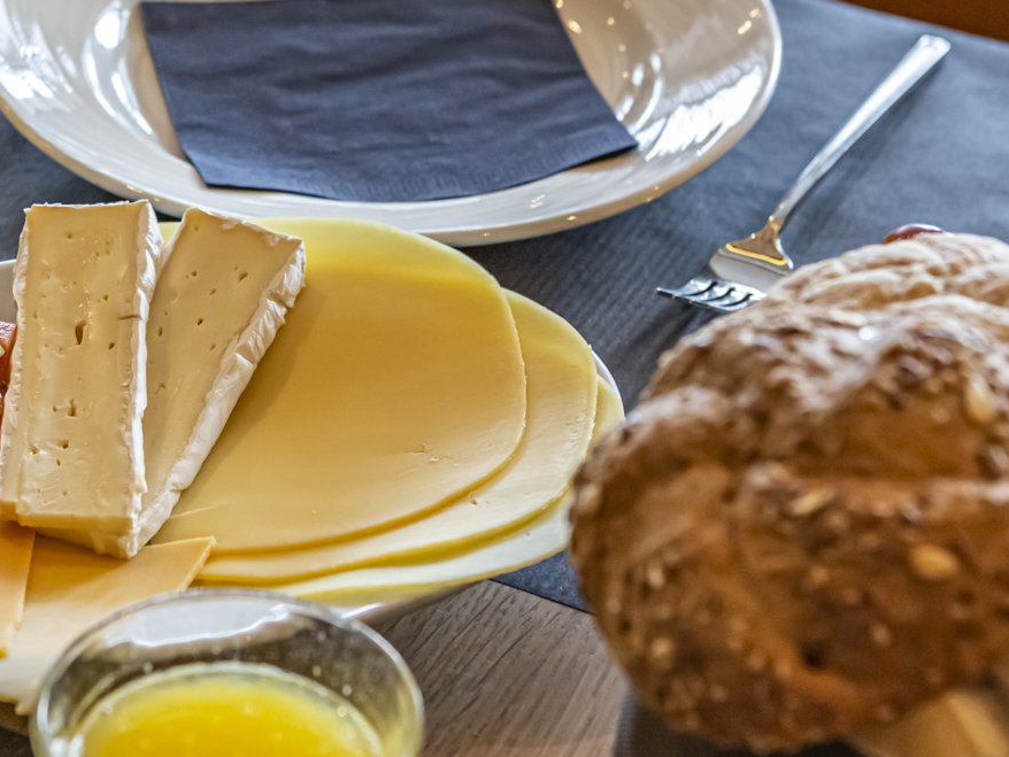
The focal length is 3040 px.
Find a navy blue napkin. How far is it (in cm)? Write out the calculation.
Location: (383, 91)
Endpoints: (162, 82), (603, 100)
Size in the image = √((603 − 162)² + (100 − 82)²) = 441 px
Actual size ≈ 13.4 cm
Distance = focal length × actual size / size in the image = 3040 × 13.4 / 441 = 92.4 cm
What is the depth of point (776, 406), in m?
0.56
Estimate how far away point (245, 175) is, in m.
0.88
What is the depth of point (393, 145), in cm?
90.1
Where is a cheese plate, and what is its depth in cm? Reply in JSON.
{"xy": [346, 585], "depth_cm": 69.2}
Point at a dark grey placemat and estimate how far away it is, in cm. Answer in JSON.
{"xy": [613, 268], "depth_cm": 85.1}
